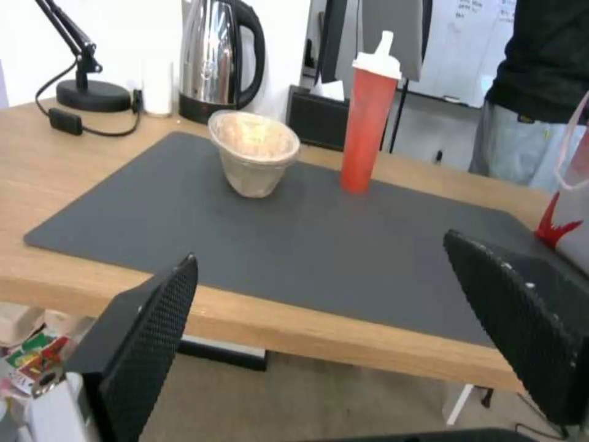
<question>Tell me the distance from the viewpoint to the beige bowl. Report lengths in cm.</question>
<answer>58.1 cm.</answer>
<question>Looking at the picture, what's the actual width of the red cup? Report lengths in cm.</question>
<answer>6.5 cm.</answer>
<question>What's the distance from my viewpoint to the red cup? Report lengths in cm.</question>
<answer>51.3 cm.</answer>
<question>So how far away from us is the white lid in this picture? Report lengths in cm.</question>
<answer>50.5 cm.</answer>
